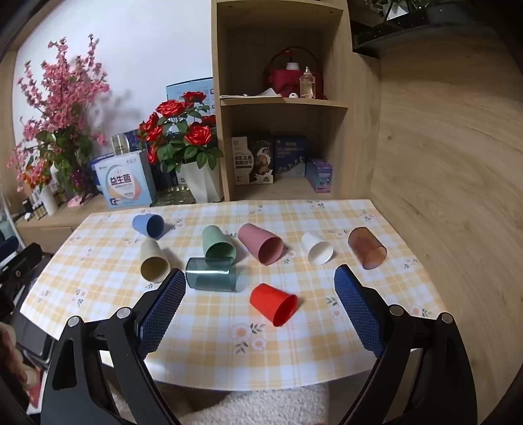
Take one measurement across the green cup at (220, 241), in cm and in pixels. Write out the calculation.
Real size: about 6.8 cm
Endpoints: (202, 240), (231, 243)
Apparent size = sqrt((231 - 202)^2 + (243 - 240)^2) = 29 px
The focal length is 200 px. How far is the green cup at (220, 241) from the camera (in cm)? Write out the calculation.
Depth = focal length * real size / apparent size = 200 * 6.8 / 29 = 46.9 cm
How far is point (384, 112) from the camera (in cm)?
51.3
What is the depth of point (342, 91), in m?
0.553
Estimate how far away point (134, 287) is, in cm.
39.1
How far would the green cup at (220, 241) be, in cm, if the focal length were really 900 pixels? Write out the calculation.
Depth = focal length * real size / apparent size = 900 * 6.8 / 29 = 211.0 cm
